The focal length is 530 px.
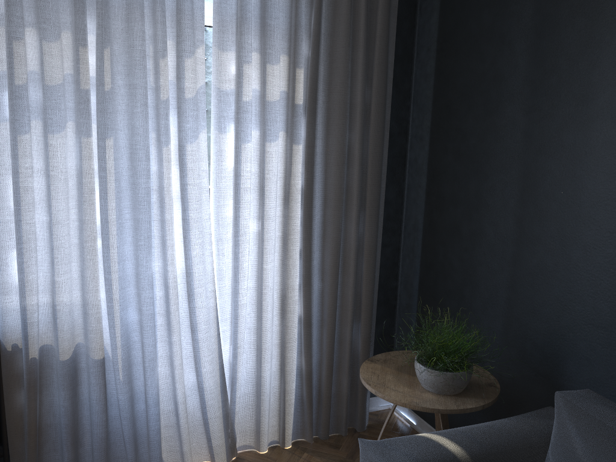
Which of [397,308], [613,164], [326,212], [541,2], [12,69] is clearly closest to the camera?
[613,164]

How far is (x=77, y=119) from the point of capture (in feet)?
7.07

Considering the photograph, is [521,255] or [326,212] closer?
[521,255]

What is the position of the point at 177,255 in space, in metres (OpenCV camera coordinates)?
(-0.60, 0.07, 2.44)

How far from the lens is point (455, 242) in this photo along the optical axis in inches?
106

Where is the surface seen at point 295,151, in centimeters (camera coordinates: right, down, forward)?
(-6, -42, 255)

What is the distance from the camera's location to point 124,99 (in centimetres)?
224

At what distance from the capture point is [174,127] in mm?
2349

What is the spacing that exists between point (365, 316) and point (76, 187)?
5.13 ft

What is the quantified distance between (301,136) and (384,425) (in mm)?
1381

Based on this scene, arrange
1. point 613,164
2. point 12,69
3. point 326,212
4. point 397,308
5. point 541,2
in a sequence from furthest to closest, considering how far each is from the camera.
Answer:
point 397,308
point 326,212
point 541,2
point 12,69
point 613,164

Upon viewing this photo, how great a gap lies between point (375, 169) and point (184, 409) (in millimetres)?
1505

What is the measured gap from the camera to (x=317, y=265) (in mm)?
2746

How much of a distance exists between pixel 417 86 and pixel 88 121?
1728 millimetres

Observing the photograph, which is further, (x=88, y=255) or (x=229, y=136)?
(x=229, y=136)

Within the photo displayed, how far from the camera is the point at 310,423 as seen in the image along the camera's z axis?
9.34 ft

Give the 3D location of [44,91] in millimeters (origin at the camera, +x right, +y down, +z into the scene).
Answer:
(-1031, -579, 2089)

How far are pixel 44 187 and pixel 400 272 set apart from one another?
1.95 metres

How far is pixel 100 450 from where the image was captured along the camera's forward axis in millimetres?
2402

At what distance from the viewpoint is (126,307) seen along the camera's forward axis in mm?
2373

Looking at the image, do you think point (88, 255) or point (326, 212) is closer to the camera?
point (88, 255)

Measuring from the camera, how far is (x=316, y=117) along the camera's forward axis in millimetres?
2558

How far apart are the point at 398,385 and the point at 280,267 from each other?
2.72ft
